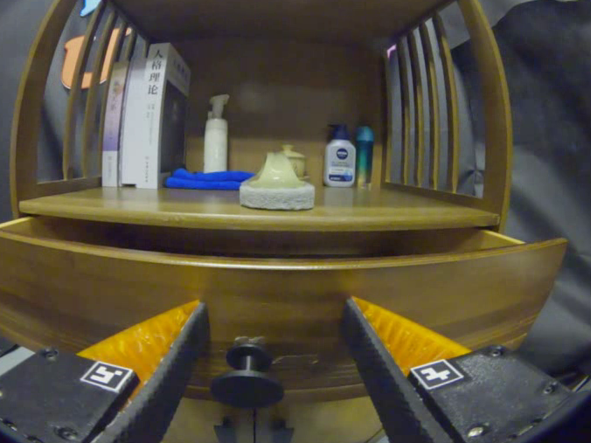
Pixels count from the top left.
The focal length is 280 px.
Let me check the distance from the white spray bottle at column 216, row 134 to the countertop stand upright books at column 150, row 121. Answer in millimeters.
150 mm
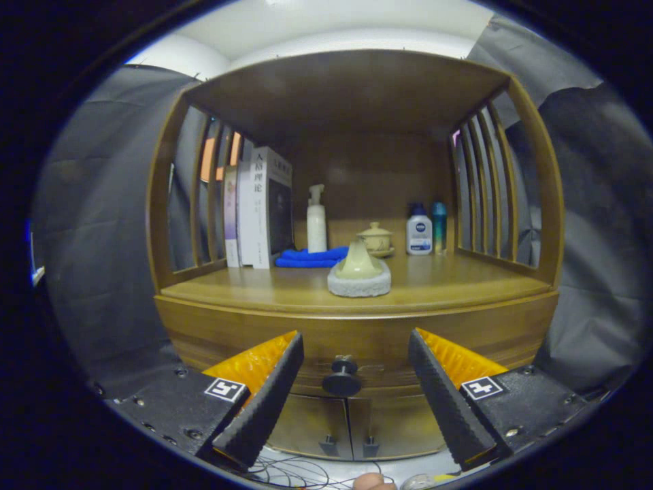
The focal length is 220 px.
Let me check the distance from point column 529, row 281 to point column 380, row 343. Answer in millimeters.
226 mm
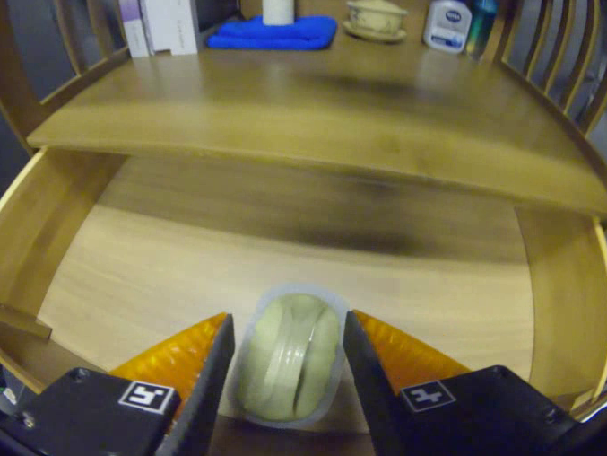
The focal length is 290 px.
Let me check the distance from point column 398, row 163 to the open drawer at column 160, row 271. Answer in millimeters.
221 mm
